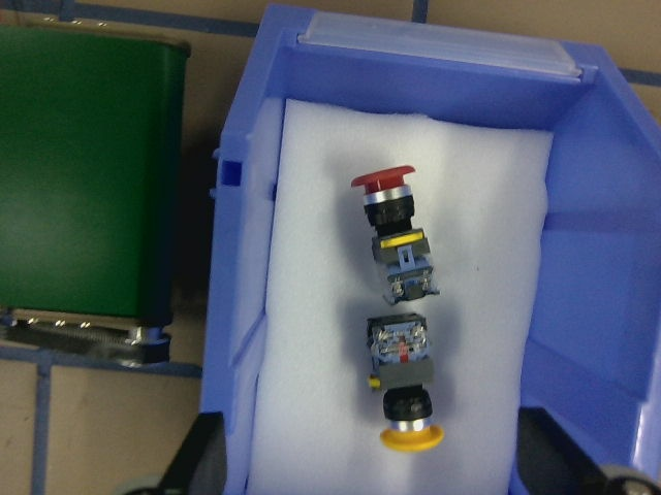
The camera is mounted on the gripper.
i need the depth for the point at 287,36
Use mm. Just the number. 270
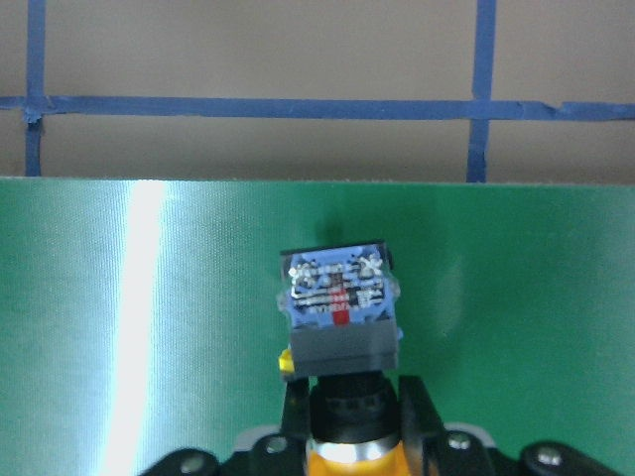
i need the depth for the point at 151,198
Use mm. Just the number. 186
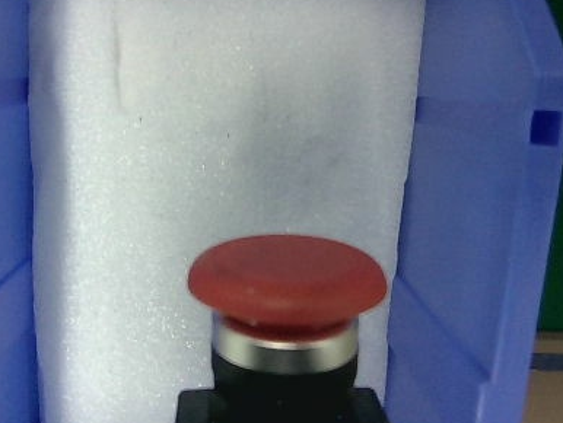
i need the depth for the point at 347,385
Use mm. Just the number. 129
